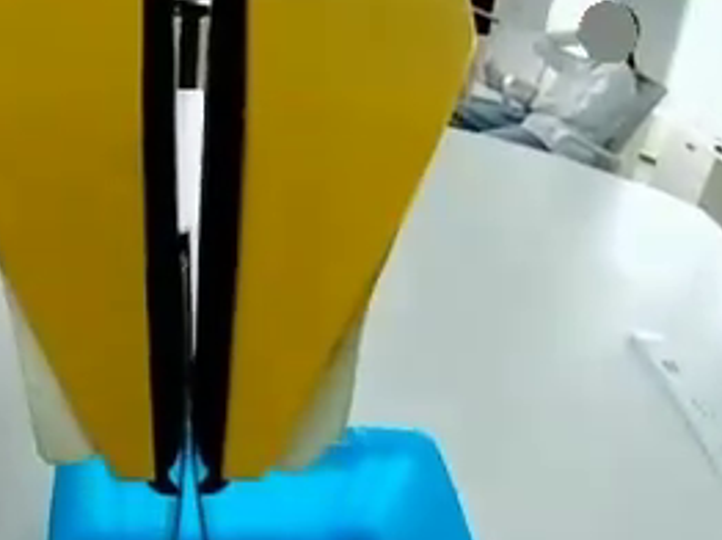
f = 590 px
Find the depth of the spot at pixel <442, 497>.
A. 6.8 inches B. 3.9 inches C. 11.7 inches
A
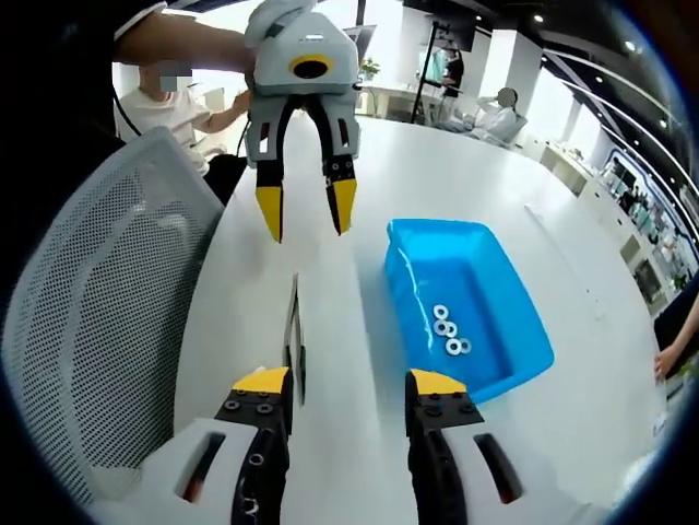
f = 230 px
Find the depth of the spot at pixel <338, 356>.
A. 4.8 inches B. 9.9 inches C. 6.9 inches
C
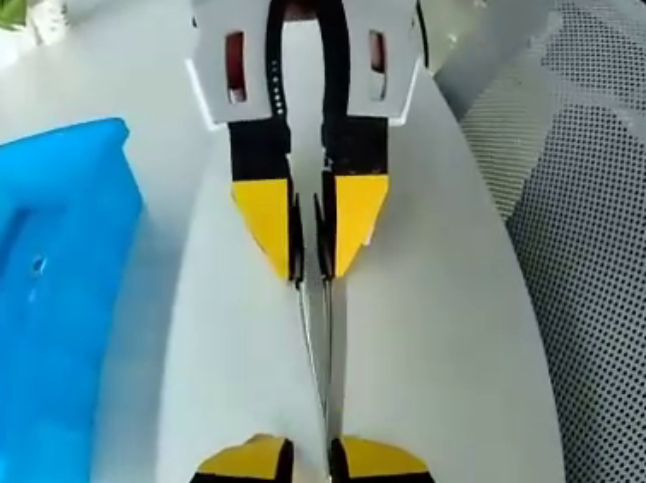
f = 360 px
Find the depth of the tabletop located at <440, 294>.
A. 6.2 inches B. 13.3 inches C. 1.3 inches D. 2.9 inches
A
